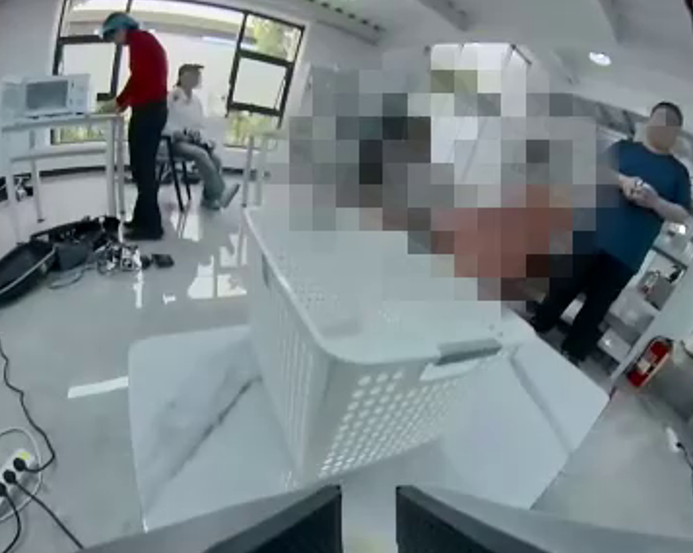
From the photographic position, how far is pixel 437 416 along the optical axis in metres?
0.323

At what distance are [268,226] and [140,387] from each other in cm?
29.6

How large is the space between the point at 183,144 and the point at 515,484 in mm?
2870

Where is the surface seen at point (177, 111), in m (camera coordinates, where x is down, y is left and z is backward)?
(-1.407, 1.378, -2.215)

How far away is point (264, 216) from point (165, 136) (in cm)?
240.5

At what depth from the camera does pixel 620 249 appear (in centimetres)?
122.9

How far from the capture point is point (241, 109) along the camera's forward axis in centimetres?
448.5

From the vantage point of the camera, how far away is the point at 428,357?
21.2 centimetres

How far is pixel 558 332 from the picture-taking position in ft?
6.406

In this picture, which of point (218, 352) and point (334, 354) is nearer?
point (334, 354)

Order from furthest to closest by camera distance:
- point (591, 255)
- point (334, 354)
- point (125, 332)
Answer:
point (591, 255), point (125, 332), point (334, 354)

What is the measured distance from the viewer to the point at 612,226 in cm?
125.9

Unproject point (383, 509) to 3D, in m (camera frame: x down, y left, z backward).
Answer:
(0.276, -0.041, -0.277)

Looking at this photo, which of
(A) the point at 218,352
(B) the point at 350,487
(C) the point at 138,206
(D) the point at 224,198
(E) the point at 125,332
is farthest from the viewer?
(D) the point at 224,198

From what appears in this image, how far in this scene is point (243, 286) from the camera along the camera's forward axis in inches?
60.99

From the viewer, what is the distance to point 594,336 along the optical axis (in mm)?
1551

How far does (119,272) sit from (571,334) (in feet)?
8.962

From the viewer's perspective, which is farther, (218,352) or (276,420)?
(218,352)

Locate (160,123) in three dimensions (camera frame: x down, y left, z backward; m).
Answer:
(-0.950, 1.095, -1.581)

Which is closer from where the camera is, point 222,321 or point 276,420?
point 276,420

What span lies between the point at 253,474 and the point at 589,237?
190.5 centimetres

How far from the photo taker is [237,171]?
4579mm

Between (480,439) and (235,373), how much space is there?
1.332ft
